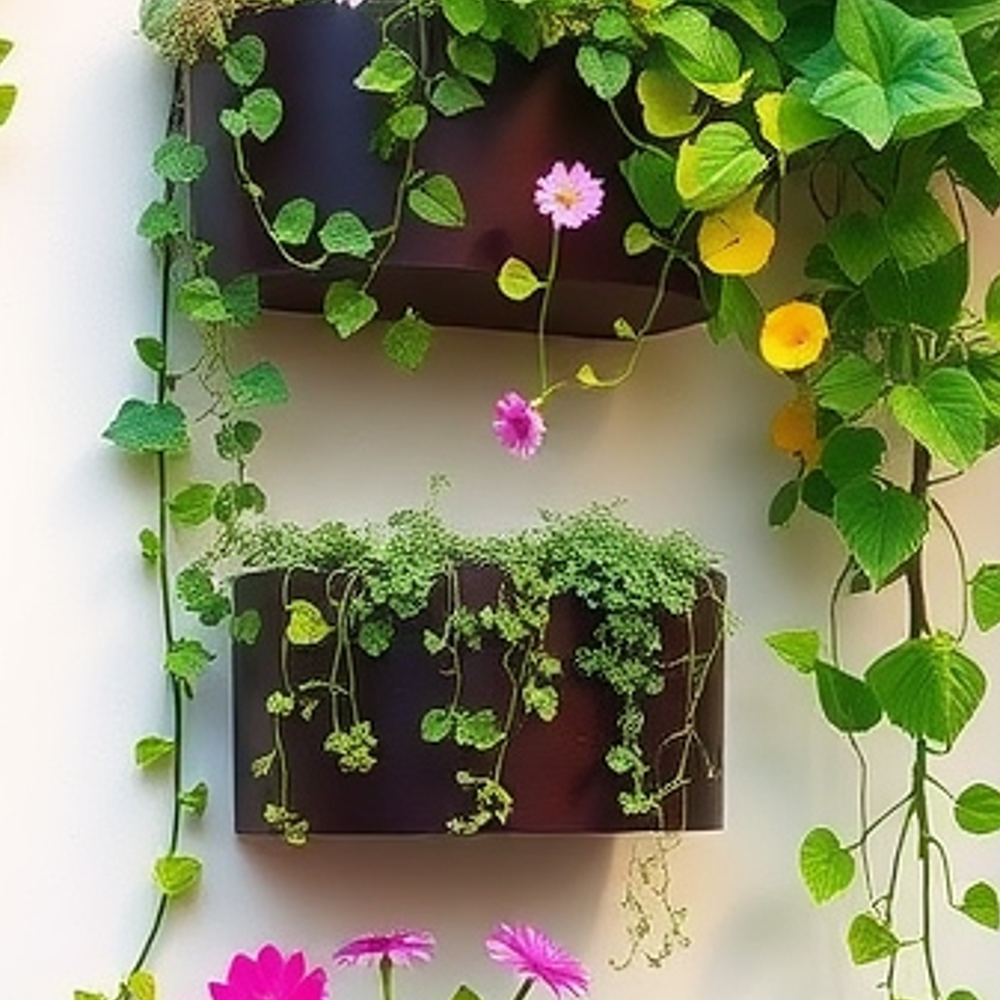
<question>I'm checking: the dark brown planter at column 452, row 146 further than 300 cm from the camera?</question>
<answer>No.</answer>
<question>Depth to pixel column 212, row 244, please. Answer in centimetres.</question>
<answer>Estimated at 175.3 cm.</answer>
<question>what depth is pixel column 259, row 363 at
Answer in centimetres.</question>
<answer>It's 181.6 cm away.</answer>
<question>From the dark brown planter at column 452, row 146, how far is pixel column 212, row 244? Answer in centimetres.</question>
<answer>About 15.1 cm apart.</answer>
